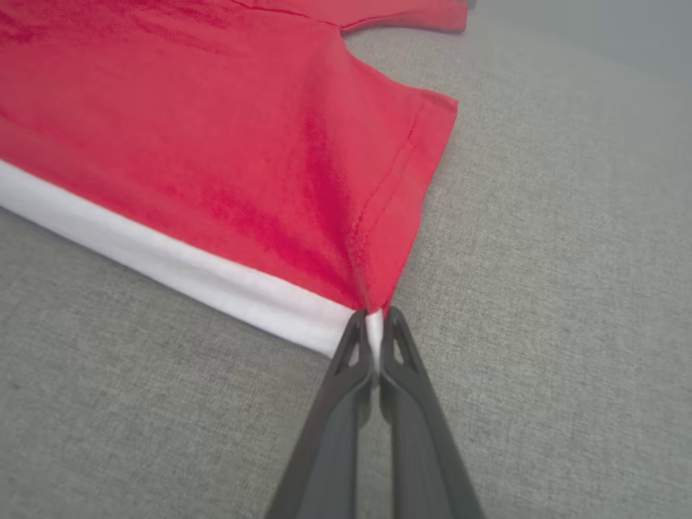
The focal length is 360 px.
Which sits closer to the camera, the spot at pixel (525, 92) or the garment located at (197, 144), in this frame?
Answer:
The garment located at (197, 144).
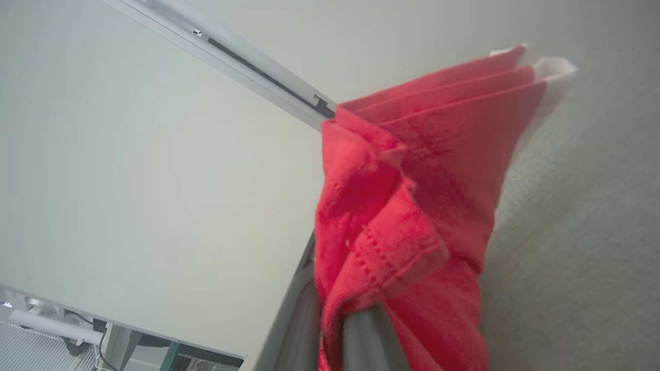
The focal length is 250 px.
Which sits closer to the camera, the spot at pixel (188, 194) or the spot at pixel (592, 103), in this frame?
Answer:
The spot at pixel (592, 103).
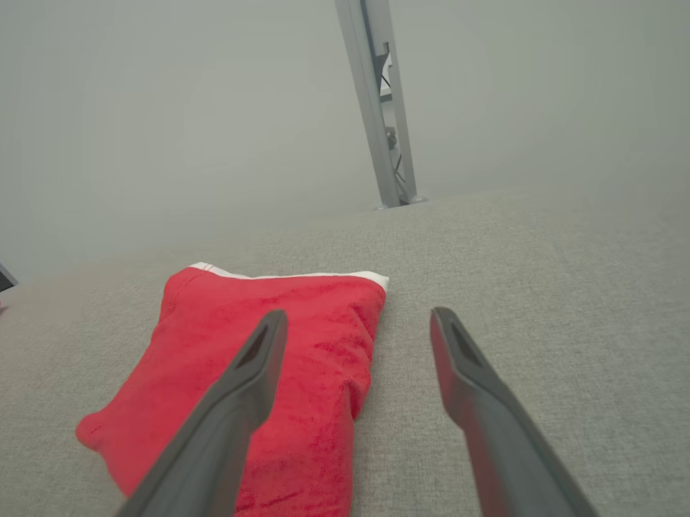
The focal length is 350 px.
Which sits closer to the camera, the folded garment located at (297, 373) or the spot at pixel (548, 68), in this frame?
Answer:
The folded garment located at (297, 373).
